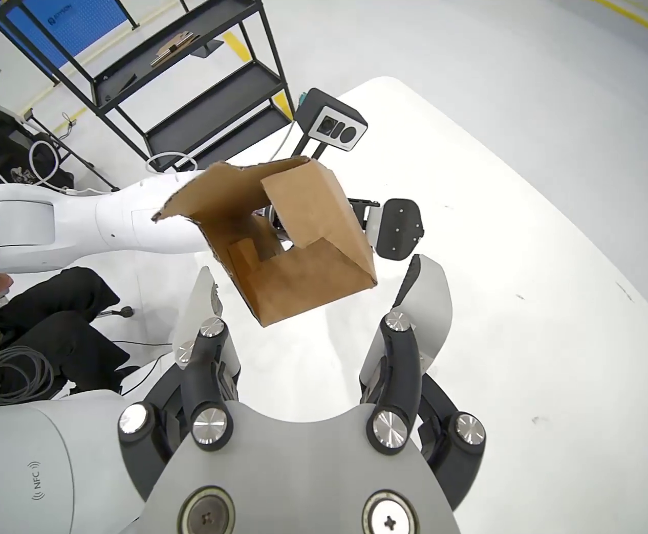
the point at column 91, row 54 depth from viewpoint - 233 cm
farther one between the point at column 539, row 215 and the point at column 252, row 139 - the point at column 252, row 139
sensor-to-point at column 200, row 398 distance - 7 cm
